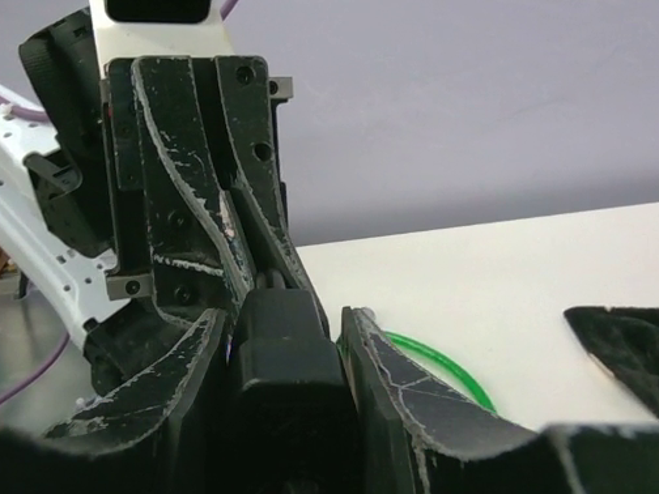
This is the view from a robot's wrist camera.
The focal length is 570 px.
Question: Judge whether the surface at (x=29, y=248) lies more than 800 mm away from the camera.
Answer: no

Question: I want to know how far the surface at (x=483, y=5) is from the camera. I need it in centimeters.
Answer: 65.6

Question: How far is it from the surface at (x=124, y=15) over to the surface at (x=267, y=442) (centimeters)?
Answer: 18.3

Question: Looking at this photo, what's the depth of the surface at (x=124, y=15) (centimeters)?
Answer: 21.2

